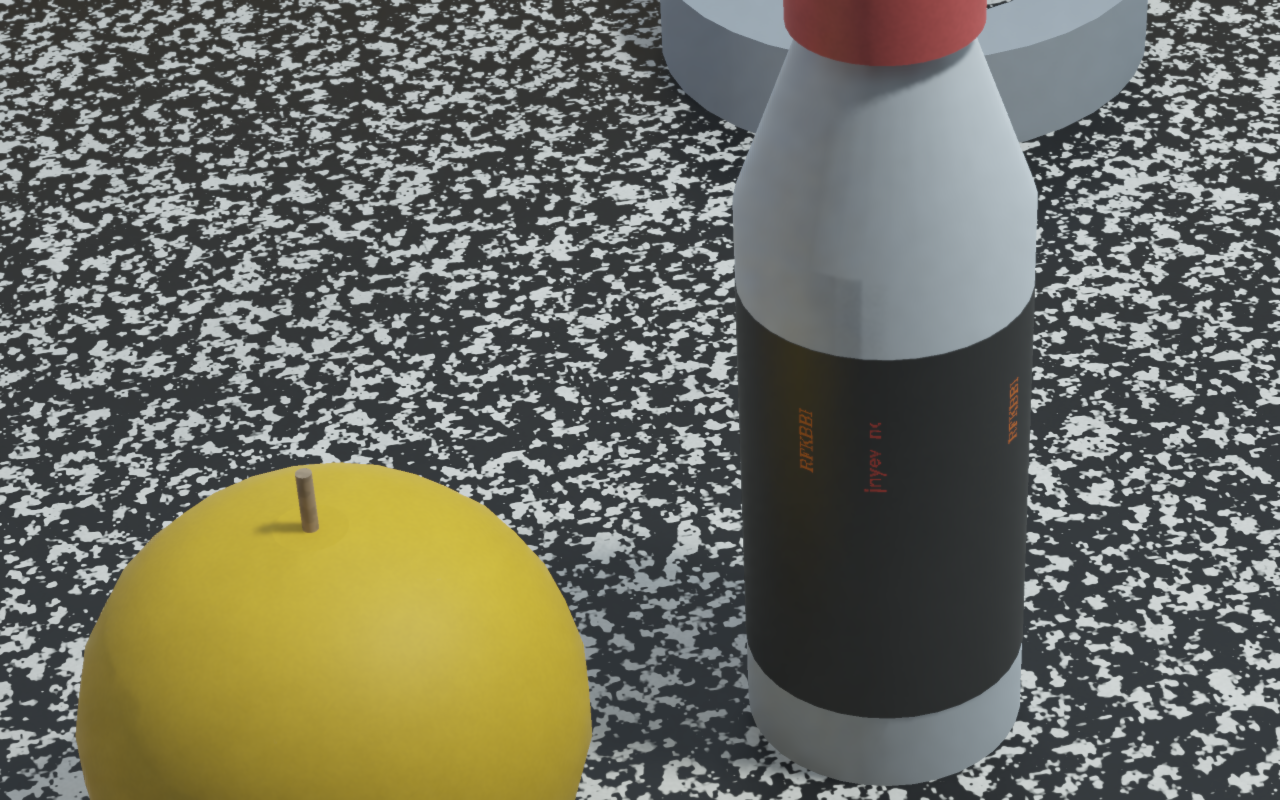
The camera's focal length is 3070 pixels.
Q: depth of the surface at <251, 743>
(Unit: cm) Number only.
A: 43.9
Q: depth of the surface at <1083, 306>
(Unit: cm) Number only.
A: 62.5
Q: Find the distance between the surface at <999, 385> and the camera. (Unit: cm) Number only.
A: 47.3
